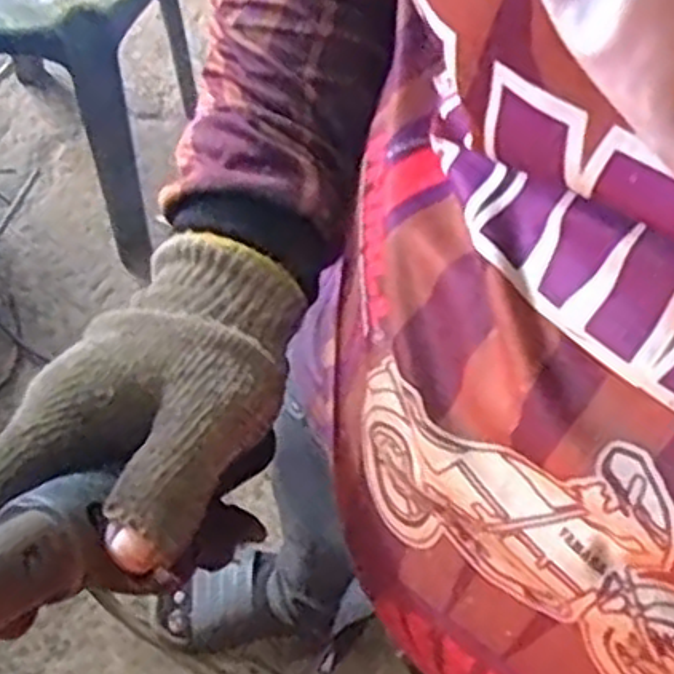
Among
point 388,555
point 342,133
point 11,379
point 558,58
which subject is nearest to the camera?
point 558,58

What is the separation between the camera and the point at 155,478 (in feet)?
0.98

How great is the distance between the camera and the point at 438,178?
0.30 metres

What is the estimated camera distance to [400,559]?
0.31 meters

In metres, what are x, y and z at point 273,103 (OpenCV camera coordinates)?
(-0.025, -0.092, 0.369)

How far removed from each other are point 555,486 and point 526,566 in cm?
2.3

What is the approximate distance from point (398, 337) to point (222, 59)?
6.42 inches

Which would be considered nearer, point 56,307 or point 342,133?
point 342,133

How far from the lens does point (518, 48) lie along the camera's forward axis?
0.722ft

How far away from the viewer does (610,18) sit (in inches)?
7.01

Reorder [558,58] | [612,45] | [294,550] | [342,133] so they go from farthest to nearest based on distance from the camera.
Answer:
[294,550]
[342,133]
[558,58]
[612,45]

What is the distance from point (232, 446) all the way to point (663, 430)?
0.439 ft

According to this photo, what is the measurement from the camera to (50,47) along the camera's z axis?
1080 mm

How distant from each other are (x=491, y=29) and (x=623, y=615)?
0.481 feet

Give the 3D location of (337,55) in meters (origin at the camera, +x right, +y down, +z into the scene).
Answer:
(0.000, -0.112, 0.372)

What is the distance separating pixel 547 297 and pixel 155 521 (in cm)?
13.3

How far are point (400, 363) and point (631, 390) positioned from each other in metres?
0.07

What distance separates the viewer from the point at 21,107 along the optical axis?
151.7 centimetres

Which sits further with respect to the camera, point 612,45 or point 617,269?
point 617,269

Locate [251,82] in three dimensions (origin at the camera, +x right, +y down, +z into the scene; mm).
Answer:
(-34, -101, 372)

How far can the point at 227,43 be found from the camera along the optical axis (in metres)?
0.38

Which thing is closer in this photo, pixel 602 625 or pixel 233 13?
pixel 602 625

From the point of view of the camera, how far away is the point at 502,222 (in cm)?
26.7
